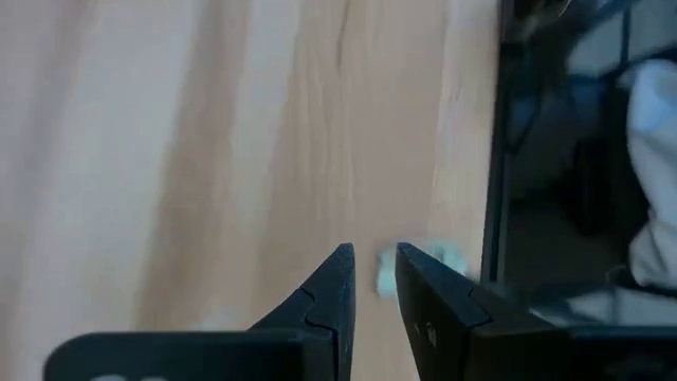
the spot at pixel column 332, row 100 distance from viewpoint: 180 millimeters.
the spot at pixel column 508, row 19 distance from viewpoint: 232 millimeters.
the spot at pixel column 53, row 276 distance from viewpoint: 129 millimeters.
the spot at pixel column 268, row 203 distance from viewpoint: 163 millimeters.
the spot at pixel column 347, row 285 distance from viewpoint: 76 millimeters.
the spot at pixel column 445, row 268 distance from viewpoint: 85 millimeters.
